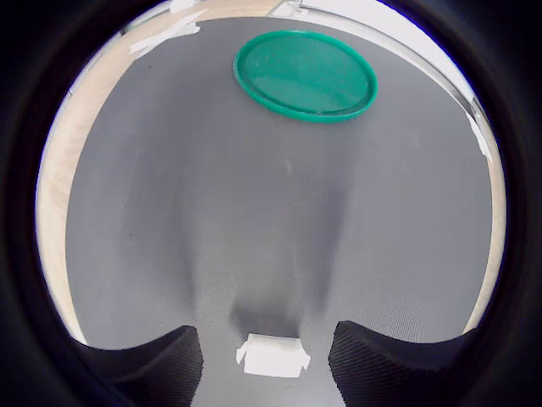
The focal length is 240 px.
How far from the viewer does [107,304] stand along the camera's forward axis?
9.4cm

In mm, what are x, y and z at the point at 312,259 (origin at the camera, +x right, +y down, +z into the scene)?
(17, 21, 101)

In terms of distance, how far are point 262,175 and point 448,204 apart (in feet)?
0.38

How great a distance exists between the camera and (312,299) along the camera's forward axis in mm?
99

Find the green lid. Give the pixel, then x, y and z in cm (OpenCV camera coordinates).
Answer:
[305, 75], at (1.8, -7.7, 11.4)

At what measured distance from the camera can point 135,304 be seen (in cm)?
9.6

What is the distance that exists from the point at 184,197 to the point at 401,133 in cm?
12.2

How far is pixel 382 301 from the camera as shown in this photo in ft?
0.32

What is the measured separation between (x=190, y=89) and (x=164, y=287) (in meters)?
0.11

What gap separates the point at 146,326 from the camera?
0.309 ft

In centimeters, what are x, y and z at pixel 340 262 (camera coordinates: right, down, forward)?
(3.0, 2.3, 10.1)

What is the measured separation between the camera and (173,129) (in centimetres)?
11.0

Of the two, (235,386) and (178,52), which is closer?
(235,386)

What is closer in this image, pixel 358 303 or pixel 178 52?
pixel 358 303

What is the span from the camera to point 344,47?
114 millimetres

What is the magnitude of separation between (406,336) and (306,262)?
0.08 m

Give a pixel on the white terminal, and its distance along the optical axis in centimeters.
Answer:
(271, 357), 7.4 centimeters

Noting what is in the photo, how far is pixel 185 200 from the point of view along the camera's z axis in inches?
4.10

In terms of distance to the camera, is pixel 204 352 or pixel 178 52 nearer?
pixel 204 352
